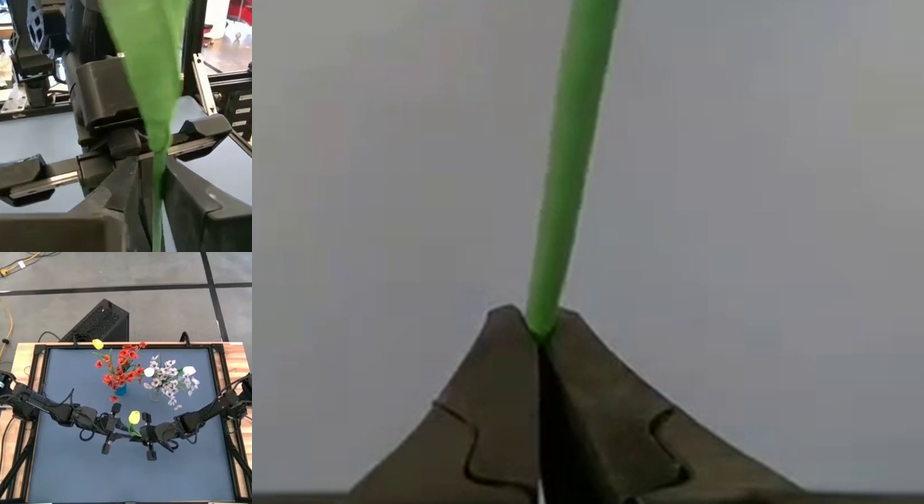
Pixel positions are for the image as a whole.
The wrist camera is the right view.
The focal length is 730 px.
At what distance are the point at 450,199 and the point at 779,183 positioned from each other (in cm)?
11.9

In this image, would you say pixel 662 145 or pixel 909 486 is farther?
pixel 662 145

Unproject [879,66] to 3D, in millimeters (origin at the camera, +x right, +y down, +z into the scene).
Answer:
(122, -79, 330)

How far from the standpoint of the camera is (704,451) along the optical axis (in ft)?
0.225

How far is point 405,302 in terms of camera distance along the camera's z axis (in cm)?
22.4

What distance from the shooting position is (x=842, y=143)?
0.968 feet

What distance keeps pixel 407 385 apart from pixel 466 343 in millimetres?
22

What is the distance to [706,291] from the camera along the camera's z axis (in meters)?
0.242

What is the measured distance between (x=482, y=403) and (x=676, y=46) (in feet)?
0.912

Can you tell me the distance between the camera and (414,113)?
0.282m

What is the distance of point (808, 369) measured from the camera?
227mm

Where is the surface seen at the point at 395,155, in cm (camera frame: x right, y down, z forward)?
(-7.3, -3.6, 26.6)

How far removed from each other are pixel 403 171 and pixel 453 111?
39mm

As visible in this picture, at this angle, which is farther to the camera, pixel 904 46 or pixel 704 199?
pixel 904 46

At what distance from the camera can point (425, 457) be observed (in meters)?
0.063

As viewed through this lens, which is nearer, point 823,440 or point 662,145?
point 823,440

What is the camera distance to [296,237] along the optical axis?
9.27 inches
